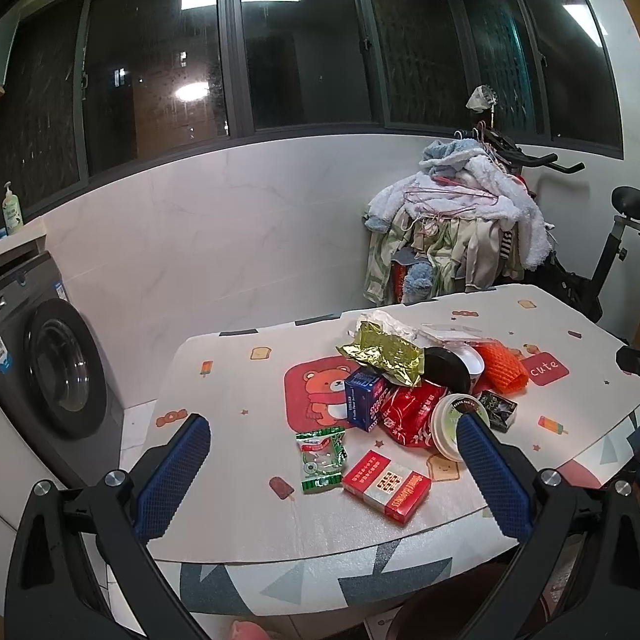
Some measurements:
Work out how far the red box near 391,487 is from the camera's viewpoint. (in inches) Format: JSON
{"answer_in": 11.7}

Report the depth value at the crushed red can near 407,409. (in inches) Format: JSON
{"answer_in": 15.1}

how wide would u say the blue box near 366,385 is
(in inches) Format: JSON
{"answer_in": 2.1}

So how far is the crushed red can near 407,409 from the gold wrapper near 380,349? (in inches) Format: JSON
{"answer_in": 3.5}

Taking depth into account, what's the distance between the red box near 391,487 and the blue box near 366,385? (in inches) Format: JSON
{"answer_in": 5.1}

